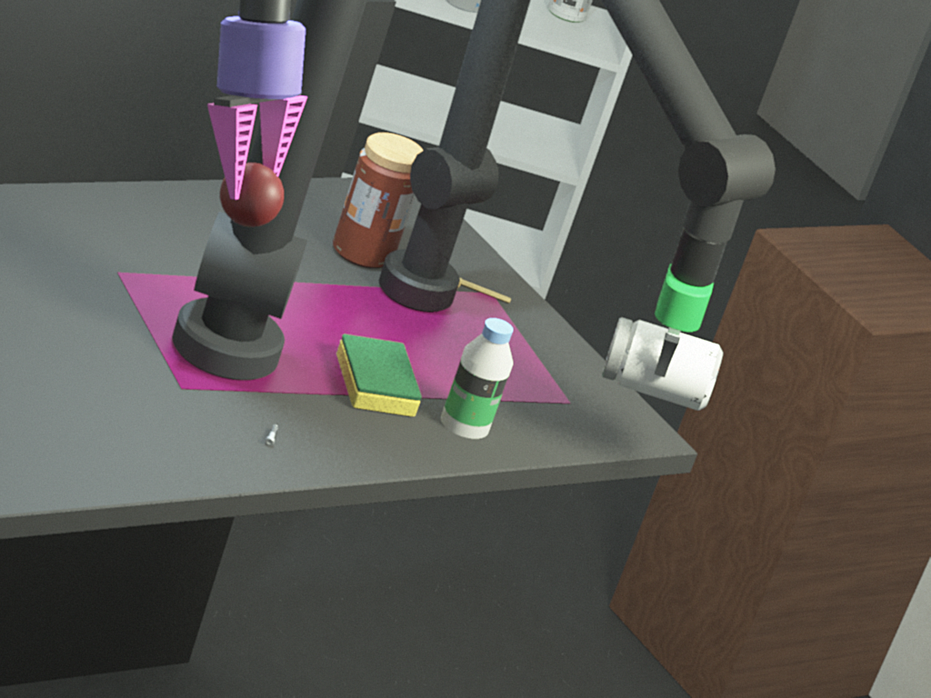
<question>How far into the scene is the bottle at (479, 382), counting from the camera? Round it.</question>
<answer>320 centimeters</answer>
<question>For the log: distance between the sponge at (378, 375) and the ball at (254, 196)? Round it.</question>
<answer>58 centimeters</answer>
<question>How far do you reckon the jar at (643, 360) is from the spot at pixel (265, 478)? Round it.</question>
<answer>42 centimeters</answer>
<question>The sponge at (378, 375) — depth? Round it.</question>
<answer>323 centimeters</answer>
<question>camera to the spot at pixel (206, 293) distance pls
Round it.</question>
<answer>317 centimeters</answer>
